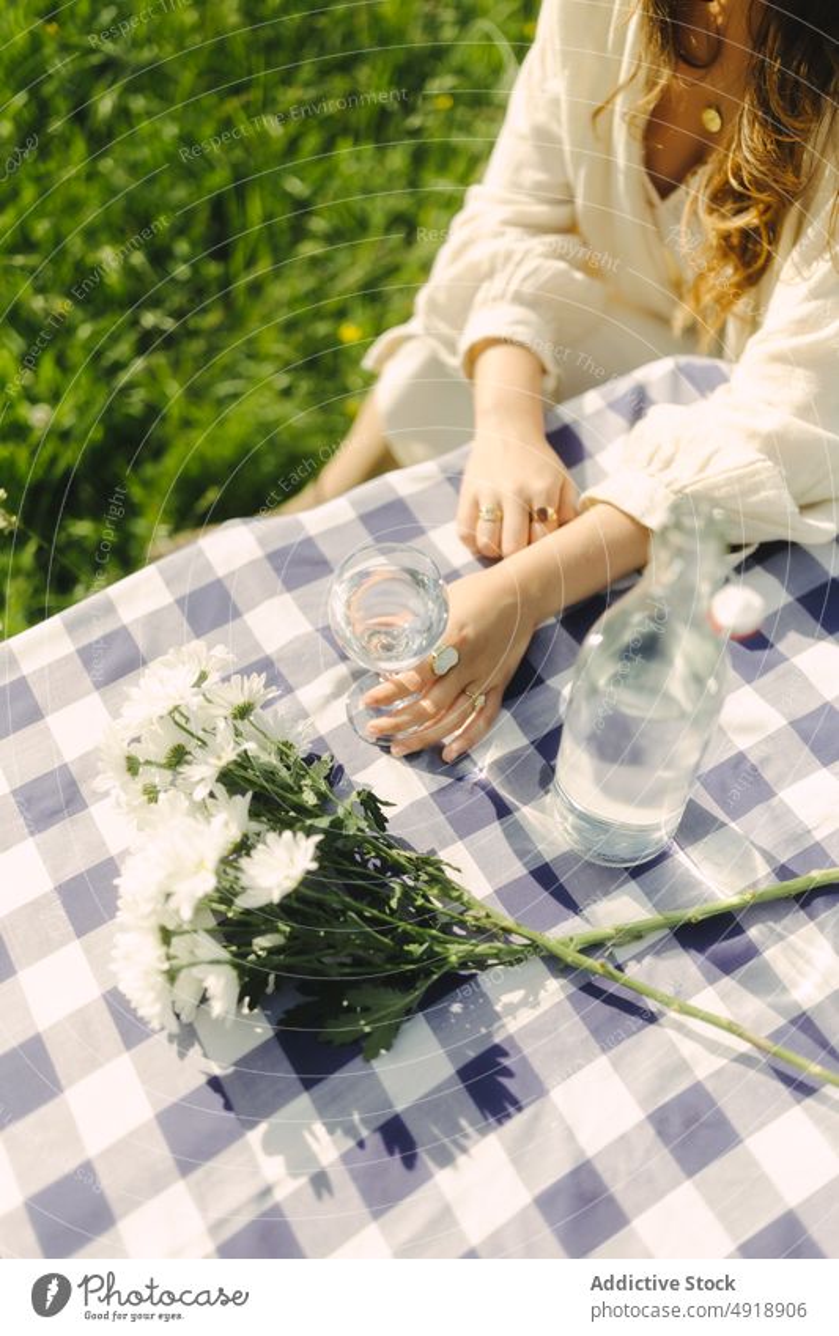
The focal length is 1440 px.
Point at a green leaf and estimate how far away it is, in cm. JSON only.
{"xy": [358, 1015], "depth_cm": 84.5}
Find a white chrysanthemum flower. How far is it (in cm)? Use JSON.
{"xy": [175, 867], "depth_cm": 78.0}
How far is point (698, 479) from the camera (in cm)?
101.4
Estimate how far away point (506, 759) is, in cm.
95.4
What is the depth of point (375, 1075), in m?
0.855
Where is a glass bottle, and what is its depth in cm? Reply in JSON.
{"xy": [649, 697], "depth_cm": 87.5}
